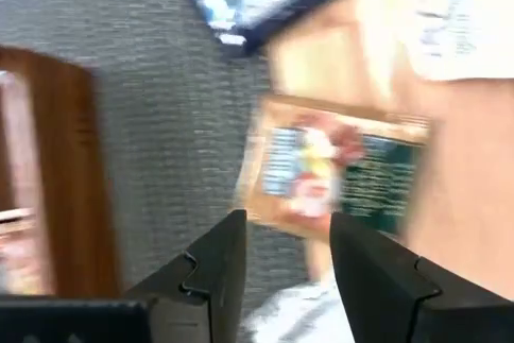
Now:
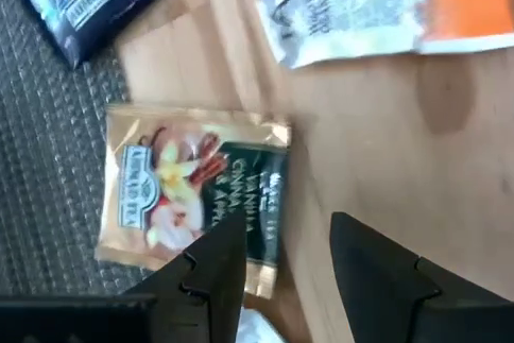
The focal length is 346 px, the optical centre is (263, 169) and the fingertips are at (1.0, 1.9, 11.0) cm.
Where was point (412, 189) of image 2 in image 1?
out of view
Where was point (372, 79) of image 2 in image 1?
[499, 96]
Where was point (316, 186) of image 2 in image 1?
[441, 177]
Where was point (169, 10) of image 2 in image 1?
[323, 21]
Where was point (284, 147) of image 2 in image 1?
[418, 142]
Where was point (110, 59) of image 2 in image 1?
[267, 56]
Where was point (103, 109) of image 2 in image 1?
[257, 96]
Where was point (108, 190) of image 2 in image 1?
[251, 163]
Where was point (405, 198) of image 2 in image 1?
out of view
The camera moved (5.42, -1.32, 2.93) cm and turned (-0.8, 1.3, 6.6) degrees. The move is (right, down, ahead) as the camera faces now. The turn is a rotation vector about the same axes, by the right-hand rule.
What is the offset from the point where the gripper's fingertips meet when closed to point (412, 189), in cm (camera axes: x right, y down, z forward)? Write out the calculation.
Same point in image 1: out of view, so can't triangulate
Depth ~ 11.1 cm
Right of the camera = (x - centre x) * depth / focal length = (412 - 263) * 11.1 / 346 = 4.8 cm
Down from the camera = (y - centre y) * depth / focal length = (189 - 169) * 11.1 / 346 = 0.6 cm
Offset = (right, down, depth) - fingertips = (4.8, 0.6, 11.1) - (1.0, 1.9, 11.0) = (3.8, -1.3, 0.1) cm
If I closed now, would that point be between the fingertips? maybe
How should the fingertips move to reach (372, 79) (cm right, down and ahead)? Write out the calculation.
Same point in image 1: (499, 96)
Lens distortion: small
Without the rotation = (499, 96) rotated by (0.8, -1.3, -6.6) degrees = (478, 66)
Parallax in x = 478 - 372 = 106 px
Pixels from centre = 478 - 263 = 215 px
Depth = (focal length * move right - pixels from centre * move ahead) / parallax = (346 * 5.42 - 215 * 2.93) / 106 = (1875.32 - 629.95) / 106 = 1245.37 / 106 = 11.7 cm
Right of the camera = (x - centre x) * depth / focal length = (372 - 263) * 11.7 / 346 = 3.7 cm
Down from the camera = (y - centre y) * depth / focal length = (79 - 169) * 11.7 / 346 = -3.0 cm
Offset = (right, down, depth) - fingertips = (3.7, -3.0, 11.7) - (1.0, 1.9, 11.0) = (2.7, -4.9, 0.7) cm
If I closed now, would that point be between the fingertips? no
